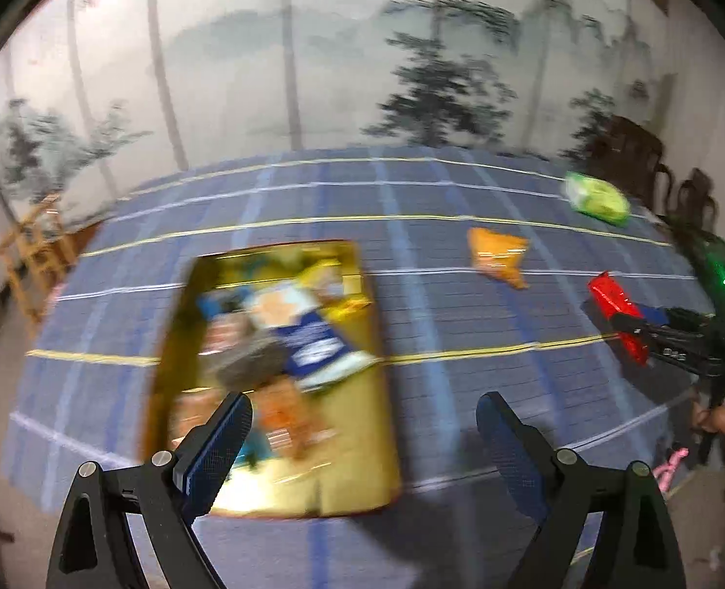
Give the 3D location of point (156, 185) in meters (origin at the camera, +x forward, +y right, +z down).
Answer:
(0.544, -0.477, -0.260)

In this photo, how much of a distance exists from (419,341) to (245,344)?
0.153 meters

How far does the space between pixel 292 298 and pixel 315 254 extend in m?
0.052

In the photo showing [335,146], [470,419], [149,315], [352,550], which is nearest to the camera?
[352,550]

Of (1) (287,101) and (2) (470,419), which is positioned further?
(1) (287,101)

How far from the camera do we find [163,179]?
22.27 inches

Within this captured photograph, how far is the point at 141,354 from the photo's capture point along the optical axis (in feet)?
0.832

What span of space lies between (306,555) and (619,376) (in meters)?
0.349

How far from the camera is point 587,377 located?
236mm

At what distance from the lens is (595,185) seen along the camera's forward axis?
43.7cm

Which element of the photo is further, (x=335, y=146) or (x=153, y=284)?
(x=335, y=146)

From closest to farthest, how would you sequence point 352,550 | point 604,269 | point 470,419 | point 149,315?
point 352,550
point 470,419
point 149,315
point 604,269

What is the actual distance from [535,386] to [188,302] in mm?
340

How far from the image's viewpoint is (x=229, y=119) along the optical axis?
0.913 m

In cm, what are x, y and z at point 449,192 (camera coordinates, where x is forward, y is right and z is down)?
(46.5, 14.3, -17.1)

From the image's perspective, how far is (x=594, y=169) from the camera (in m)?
1.078

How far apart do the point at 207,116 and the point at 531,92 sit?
1299 mm

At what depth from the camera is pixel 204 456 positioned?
68mm

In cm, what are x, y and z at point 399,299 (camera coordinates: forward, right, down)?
(30.5, 3.8, 0.5)

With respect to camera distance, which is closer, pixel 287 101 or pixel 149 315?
pixel 149 315

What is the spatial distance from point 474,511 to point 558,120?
4.943 ft

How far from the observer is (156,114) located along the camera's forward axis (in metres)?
0.819

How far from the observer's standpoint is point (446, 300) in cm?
30.5
